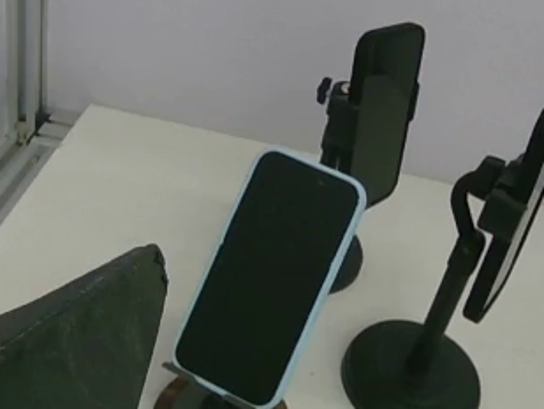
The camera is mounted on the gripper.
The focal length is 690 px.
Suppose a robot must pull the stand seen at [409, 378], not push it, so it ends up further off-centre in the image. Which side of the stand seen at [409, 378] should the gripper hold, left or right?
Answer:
Right.
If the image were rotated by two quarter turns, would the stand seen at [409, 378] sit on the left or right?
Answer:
Left.
